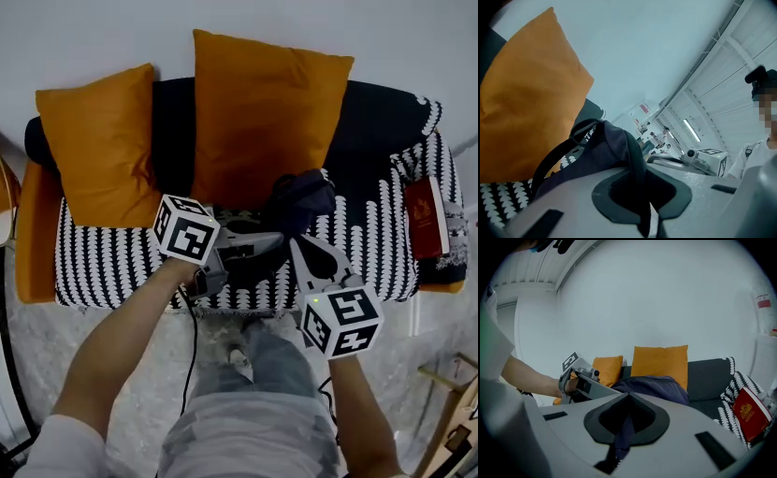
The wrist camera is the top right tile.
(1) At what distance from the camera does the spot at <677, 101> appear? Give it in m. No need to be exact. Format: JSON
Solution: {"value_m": 3.19}
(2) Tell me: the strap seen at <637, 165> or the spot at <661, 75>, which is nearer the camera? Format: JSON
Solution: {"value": "strap seen at <637, 165>"}
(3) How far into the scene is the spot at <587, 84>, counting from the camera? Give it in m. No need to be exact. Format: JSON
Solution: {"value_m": 0.34}
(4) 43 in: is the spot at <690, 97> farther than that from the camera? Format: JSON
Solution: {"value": true}
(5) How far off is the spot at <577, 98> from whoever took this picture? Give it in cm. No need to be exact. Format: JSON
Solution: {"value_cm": 31}
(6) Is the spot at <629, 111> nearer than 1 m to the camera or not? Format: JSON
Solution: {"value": false}
